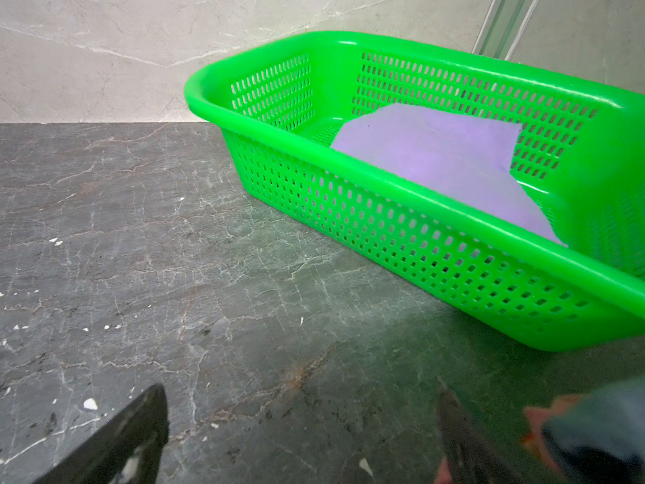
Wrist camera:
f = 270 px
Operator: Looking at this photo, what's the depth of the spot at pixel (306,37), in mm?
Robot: 317 mm from the camera.
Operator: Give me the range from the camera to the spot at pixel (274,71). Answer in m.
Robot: Maybe 0.290 m.
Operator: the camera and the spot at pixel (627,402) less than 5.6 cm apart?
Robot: nope
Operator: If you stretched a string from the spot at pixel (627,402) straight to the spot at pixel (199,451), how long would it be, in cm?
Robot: Around 17.4 cm.
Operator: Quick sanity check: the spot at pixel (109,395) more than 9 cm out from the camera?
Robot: yep
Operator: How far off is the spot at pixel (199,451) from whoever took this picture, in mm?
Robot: That's 142 mm.
